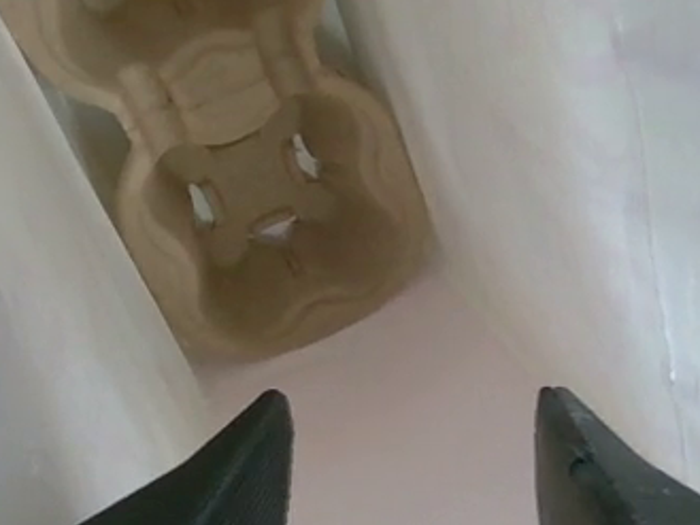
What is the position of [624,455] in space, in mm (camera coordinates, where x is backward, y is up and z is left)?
(-109, -24, -33)

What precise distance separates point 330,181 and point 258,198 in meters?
0.03

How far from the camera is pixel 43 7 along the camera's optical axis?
0.28 m

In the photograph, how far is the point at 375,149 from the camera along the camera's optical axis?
339mm

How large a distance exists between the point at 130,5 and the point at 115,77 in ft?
0.08

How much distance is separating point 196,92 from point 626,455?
0.23 m

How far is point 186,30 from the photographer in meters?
0.30

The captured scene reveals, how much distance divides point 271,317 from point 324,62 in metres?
0.10

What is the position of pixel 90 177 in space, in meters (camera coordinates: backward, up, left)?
(-0.348, 0.031, 0.095)

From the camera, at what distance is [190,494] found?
9.9 cm

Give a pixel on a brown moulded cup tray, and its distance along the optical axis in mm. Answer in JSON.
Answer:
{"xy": [201, 100], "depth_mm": 315}

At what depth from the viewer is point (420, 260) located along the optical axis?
14.12 inches

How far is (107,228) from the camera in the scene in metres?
0.35

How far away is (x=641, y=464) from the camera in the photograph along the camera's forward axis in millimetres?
105

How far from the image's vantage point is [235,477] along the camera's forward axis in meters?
0.10
